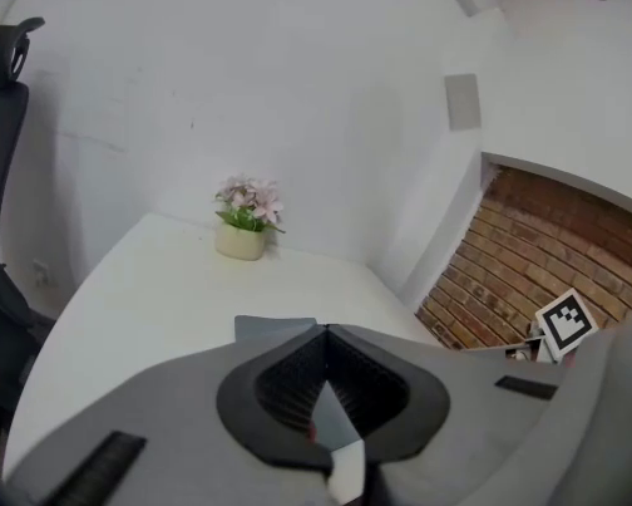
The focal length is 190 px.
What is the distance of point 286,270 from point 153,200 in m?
0.434

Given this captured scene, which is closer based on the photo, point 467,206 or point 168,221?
point 168,221

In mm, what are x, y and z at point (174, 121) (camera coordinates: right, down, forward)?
(-376, -329, 359)

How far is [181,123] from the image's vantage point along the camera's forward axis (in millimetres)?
369

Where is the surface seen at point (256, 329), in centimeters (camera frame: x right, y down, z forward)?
(-9.7, 12.6, 29.9)

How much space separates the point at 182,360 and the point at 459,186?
0.874 meters

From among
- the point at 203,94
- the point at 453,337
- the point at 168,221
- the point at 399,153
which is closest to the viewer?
the point at 203,94

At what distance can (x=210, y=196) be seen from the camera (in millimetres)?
487

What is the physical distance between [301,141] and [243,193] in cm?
23.3

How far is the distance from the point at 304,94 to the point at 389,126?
320 mm

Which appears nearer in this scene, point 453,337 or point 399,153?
point 399,153

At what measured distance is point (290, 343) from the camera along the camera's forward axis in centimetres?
8.8

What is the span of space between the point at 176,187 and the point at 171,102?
0.231 m

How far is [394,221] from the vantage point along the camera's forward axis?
0.762m

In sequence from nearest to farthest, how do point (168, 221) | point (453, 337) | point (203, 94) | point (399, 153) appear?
1. point (203, 94)
2. point (168, 221)
3. point (399, 153)
4. point (453, 337)

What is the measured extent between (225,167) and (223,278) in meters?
0.302

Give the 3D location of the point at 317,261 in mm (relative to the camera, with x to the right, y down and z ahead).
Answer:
(6, 31, 649)

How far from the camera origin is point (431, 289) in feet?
2.713

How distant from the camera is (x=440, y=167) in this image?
662 mm

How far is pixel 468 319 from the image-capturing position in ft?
2.149

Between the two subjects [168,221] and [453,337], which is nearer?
[168,221]

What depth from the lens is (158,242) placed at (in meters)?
0.367

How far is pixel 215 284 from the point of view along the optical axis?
359 millimetres
